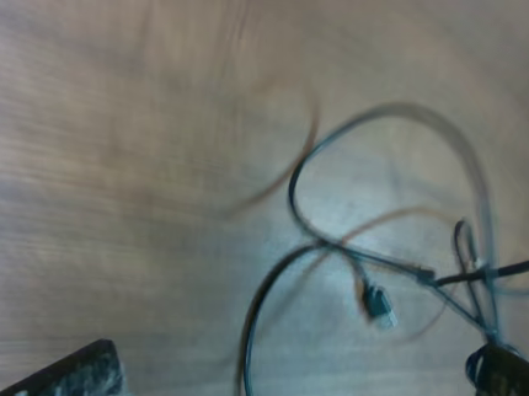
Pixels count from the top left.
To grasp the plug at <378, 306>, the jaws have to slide right.
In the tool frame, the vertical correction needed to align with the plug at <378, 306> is 96 millimeters down.
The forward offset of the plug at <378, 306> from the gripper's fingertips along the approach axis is 144 millimeters.
